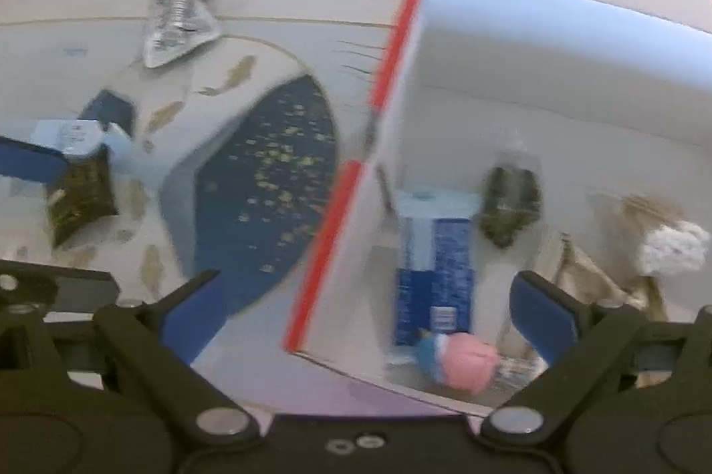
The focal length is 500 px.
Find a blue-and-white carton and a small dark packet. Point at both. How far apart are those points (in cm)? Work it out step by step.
Blue-and-white carton: pixel (435, 266), depth ≈ 25.3 cm
Small dark packet: pixel (508, 203), depth ≈ 25.8 cm
Offset across the image ≈ 5.0 cm
Depth offset = 25.8 − 25.3 = 0.5 cm
Distance = √(offset across the image² + depth offset²) = √(5.0² + 0.5²) = 5.0 cm
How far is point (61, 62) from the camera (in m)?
0.431
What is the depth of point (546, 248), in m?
0.243
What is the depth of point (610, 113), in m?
0.273
